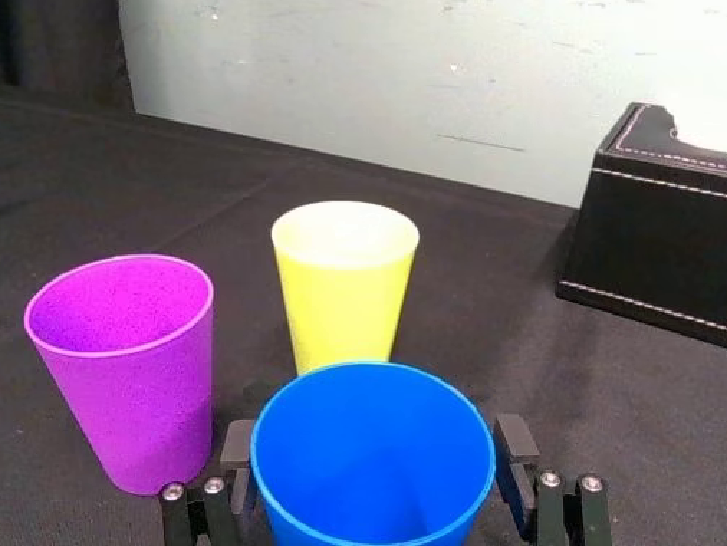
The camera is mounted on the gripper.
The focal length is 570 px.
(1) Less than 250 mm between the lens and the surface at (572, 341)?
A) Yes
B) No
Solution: B)
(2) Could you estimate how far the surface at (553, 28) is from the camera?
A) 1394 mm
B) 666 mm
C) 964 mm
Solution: B)
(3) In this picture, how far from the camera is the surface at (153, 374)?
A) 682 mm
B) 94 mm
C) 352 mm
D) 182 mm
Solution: D)
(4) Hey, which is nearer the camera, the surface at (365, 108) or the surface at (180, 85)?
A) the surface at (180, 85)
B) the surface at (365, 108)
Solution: B)
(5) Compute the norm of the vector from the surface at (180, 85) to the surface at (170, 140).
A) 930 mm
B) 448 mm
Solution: B)
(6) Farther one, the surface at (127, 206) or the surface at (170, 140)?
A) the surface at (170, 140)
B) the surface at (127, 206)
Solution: A)
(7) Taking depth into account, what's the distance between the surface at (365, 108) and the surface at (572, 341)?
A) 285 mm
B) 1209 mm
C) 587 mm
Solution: C)
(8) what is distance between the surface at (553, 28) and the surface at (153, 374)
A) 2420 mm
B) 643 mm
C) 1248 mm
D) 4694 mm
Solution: B)
